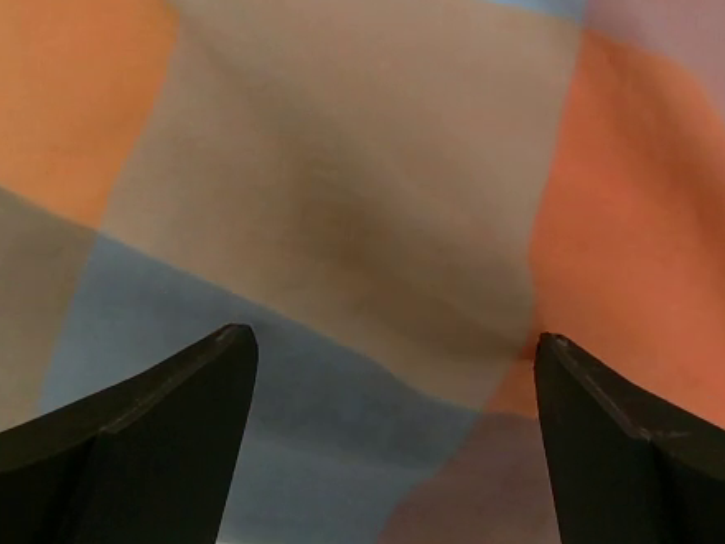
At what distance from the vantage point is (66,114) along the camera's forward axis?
0.151 metres

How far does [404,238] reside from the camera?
0.502ft

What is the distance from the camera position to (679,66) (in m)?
0.147

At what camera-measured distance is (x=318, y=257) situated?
6.24 inches

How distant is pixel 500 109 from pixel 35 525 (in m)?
0.121

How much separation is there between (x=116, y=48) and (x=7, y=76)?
24mm

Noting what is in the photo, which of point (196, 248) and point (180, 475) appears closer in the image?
point (180, 475)

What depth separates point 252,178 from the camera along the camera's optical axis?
0.499 feet

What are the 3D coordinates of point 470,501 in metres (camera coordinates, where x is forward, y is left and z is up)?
(0.177, -0.030, -0.064)

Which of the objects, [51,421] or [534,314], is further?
[534,314]

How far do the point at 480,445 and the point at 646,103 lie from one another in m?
0.096

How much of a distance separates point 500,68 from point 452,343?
0.068 m

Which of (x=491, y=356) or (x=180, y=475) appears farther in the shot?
(x=491, y=356)

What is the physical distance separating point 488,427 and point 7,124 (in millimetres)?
135

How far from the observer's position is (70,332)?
16.0 cm

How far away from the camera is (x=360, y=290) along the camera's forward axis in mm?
160

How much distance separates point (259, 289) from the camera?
0.158 meters

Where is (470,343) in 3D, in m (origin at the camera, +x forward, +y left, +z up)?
(0.163, -0.027, -0.018)

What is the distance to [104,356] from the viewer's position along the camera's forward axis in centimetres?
16.2

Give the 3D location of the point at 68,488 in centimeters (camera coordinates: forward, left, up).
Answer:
(7.4, 3.2, -2.4)
